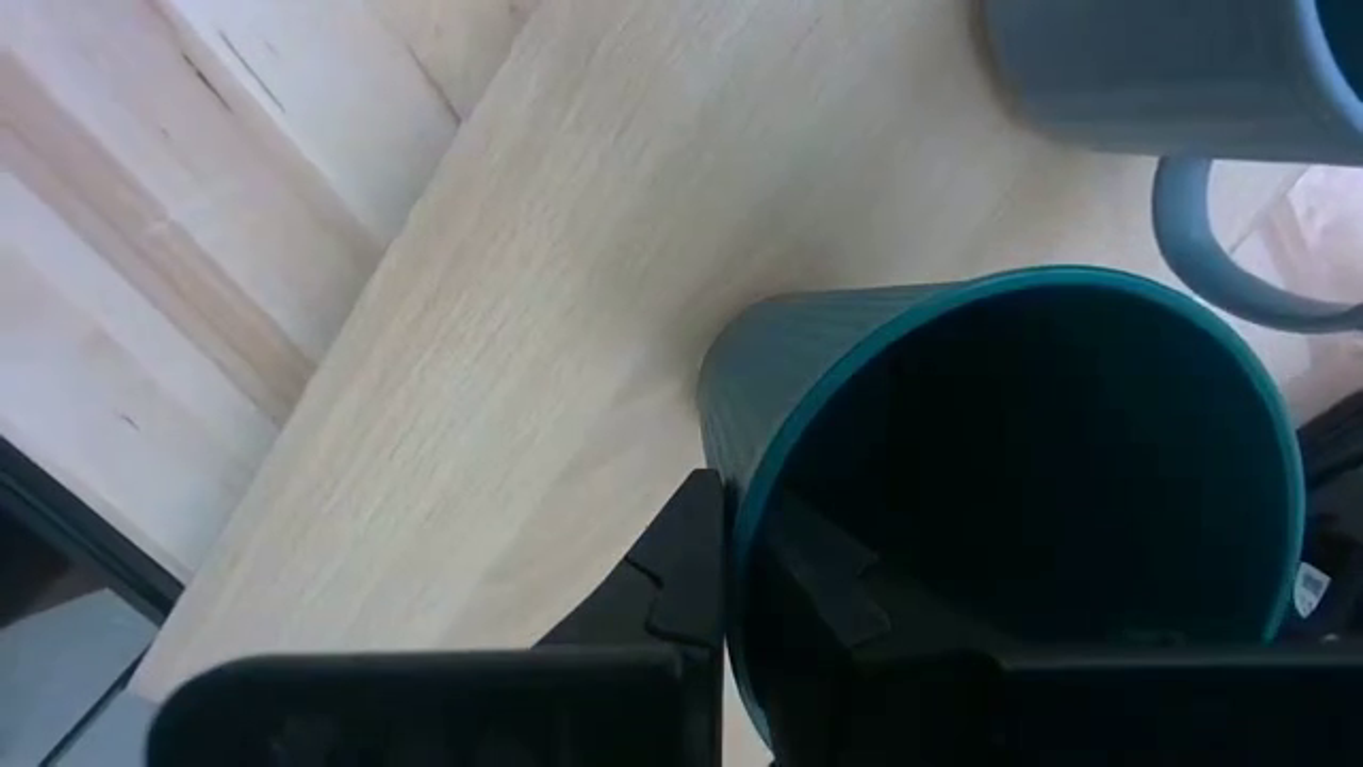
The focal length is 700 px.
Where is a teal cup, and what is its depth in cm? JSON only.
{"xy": [1019, 418], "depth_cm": 14.2}
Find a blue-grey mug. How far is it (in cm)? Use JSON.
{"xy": [1189, 82], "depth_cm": 11.8}
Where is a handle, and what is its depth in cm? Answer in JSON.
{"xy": [1200, 263], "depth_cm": 16.8}
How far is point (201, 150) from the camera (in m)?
0.206
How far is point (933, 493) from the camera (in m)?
0.166
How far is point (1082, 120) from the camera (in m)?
0.157
